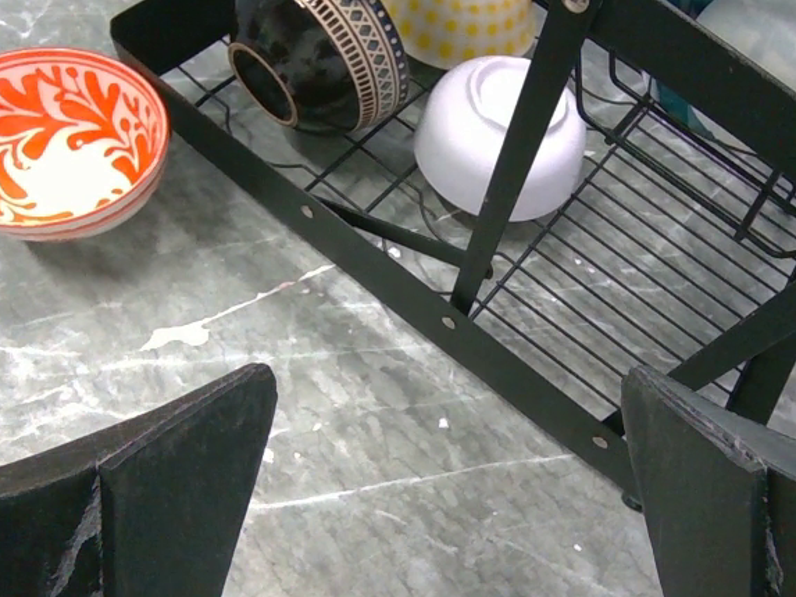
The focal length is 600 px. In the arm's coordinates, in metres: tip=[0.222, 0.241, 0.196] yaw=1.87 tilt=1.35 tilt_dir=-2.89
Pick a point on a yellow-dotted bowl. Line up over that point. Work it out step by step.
Yellow-dotted bowl: pixel (461, 13)
Spot straight below the gripper: (392, 503)
Error right in the image ≈ 0.024 m
Error up in the image ≈ 0.304 m
Image right, in the arm's axes = (cos(yaw), sin(yaw)) = (cos(1.87), sin(1.87)) = (-0.295, 0.956)
Image up, in the arm's axes = (-sin(yaw), cos(yaw)) = (-0.956, -0.295)
Move = error right × image right + error up × image up = 0.024 × (-0.295, 0.956) + 0.304 × (-0.956, -0.295) = (-0.298, -0.067) m
Target = tip + move = (0.222, 0.241) + (-0.298, -0.067) = (-0.076, 0.174) m
Length of the move = √((-0.298)² + (-0.067)²) = 0.305 m
Lined up before moving (within 0.02 m)? 0.305 ≥ 0.02, so no
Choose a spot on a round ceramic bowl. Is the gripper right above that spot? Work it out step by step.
Round ceramic bowl: pixel (40, 128)
Spot straight below the gripper: (392, 503)
Error right in the image ≈ -0.213 m
Error up in the image ≈ 0.194 m
Image right, in the arm's axes = (cos(yaw), sin(yaw)) = (cos(1.87), sin(1.87)) = (-0.295, 0.956)
Image up, in the arm's axes = (-sin(yaw), cos(yaw)) = (-0.956, -0.295)
Move = error right × image right + error up × image up = -0.213 × (-0.295, 0.956) + 0.194 × (-0.956, -0.295) = (-0.123, -0.261) m
Target = tip + move = (0.222, 0.241) + (-0.123, -0.261) = (0.099, -0.020) m
Length of the move = √((-0.123)² + (-0.261)²) = 0.289 m
Lined up (within 0.02 m)? 0.289 ≥ 0.02, so no
